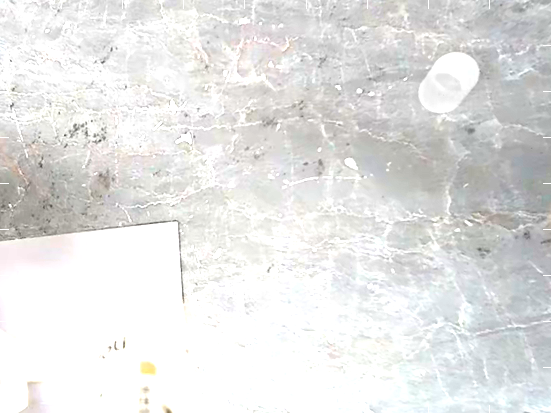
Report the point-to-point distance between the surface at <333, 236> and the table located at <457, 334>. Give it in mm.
87

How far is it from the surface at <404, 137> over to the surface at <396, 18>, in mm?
78

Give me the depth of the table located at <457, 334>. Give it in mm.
318

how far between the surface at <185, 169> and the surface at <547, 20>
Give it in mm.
240

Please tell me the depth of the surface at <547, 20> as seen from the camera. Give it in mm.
364

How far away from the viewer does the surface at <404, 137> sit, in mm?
345

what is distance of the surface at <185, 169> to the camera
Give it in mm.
336

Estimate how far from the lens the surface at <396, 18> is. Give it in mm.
363

